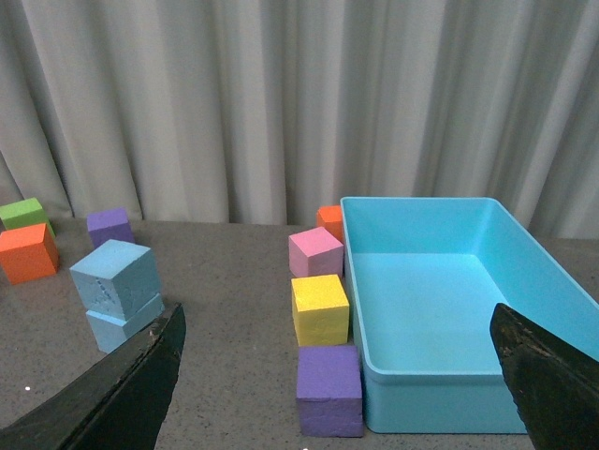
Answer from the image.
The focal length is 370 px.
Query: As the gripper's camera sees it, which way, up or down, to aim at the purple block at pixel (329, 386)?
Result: Down
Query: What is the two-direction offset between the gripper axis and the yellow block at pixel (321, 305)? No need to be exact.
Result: Right by 2 cm; down by 22 cm
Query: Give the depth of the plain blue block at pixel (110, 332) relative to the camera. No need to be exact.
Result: 42 cm
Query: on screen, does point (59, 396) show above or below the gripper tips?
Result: Below
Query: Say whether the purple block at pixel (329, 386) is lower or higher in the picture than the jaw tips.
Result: Lower
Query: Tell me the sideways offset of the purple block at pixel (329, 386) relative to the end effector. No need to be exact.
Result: Right by 2 cm
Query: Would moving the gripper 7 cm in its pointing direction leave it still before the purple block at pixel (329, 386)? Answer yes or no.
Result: Yes
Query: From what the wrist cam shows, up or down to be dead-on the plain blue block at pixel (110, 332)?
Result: Down
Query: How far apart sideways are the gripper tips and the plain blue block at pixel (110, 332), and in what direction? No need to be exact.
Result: Left by 22 cm
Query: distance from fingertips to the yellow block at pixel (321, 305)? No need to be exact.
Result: 33 cm
